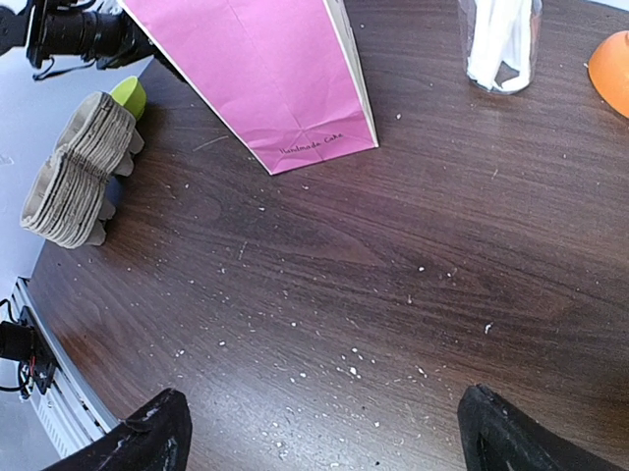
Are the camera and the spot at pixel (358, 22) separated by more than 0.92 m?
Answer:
Nope
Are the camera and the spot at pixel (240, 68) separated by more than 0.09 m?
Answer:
Yep
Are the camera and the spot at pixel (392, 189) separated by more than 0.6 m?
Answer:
Nope
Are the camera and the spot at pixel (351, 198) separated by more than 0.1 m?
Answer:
Yep
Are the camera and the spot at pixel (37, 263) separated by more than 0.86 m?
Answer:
Nope
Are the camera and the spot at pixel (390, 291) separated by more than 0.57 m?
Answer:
Nope
